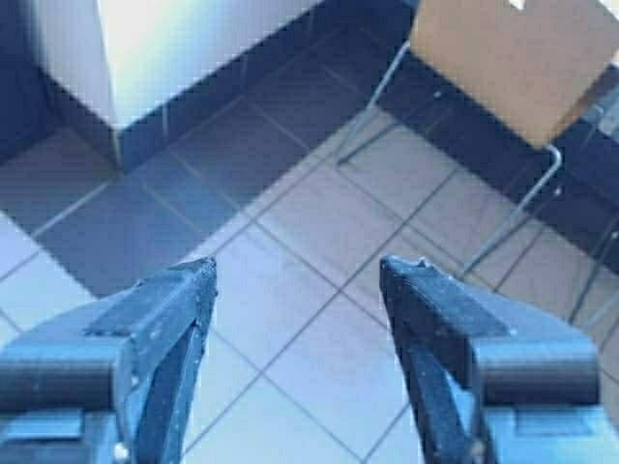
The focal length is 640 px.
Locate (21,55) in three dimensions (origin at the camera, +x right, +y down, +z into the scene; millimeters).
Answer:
(-595, -397, 1308)

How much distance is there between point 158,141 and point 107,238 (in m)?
0.267

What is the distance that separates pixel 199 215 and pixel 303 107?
428mm

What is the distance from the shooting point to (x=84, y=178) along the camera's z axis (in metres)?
1.492

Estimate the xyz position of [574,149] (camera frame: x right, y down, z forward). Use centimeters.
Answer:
(68.7, -25.9, 166.1)

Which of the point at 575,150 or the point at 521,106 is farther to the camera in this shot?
the point at 575,150

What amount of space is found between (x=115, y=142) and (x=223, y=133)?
0.956 feet

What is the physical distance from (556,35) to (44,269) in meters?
1.104

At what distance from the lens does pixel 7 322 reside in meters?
1.305

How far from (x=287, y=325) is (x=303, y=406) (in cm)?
18.2

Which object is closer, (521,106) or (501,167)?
(521,106)

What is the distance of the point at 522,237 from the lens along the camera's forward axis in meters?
1.602

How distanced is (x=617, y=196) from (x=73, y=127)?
1385mm

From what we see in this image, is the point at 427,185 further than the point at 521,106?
Yes

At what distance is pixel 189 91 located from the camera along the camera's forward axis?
1.467 metres

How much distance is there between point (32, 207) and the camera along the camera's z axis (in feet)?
4.721

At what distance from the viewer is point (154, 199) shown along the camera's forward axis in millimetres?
1495

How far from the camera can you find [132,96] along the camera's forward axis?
1317 millimetres

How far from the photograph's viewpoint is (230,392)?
1.317 m

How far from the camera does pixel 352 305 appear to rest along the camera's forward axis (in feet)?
4.777

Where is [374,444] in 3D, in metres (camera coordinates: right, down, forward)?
(0.132, 0.407, 1.318)
